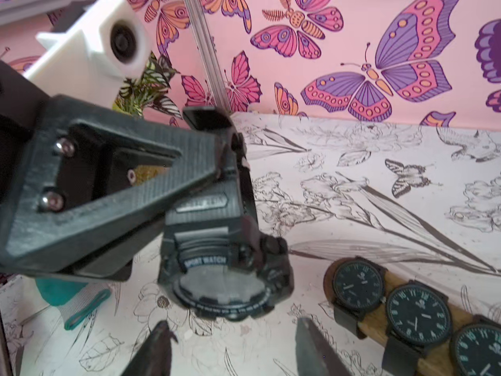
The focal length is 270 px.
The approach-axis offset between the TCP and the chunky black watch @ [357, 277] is 107 millimeters.
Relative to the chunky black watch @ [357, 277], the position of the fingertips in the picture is lower.
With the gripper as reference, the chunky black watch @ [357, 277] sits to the right.
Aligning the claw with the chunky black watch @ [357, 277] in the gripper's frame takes 104 millimeters to the right and 80 millimeters down.
